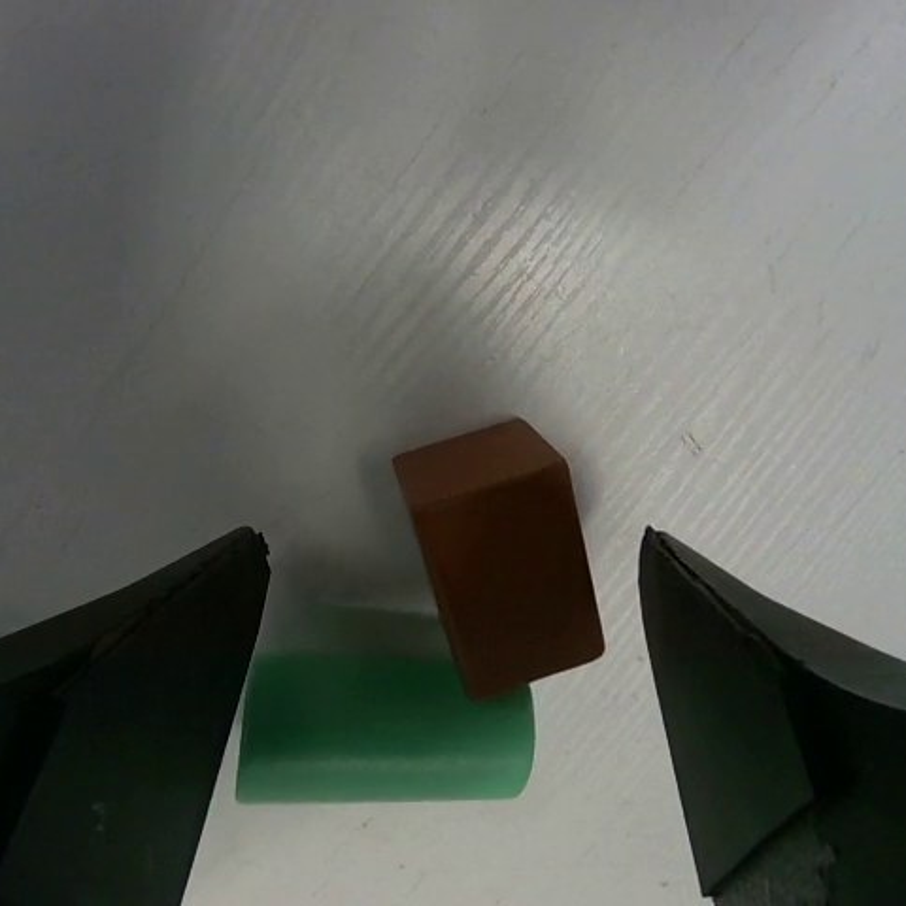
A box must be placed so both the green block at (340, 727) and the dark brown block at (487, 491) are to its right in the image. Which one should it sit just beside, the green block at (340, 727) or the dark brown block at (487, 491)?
the green block

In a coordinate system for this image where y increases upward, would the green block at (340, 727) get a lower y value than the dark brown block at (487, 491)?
yes

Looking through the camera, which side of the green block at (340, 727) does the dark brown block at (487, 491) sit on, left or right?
right

